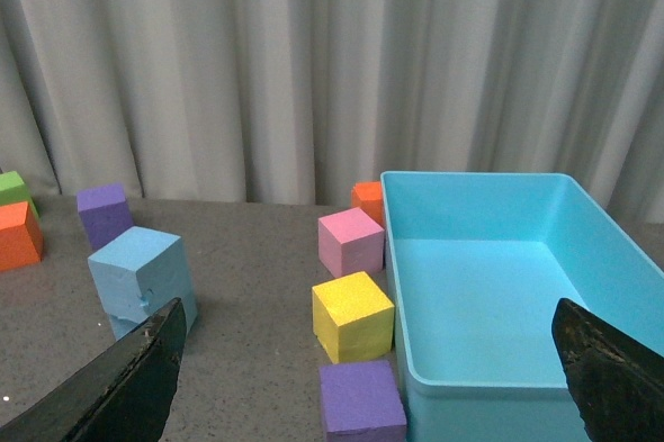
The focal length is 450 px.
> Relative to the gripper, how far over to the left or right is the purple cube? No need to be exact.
right: 19 millimetres
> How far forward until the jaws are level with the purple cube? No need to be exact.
129 millimetres
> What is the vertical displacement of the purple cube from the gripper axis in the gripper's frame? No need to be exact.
down: 218 millimetres
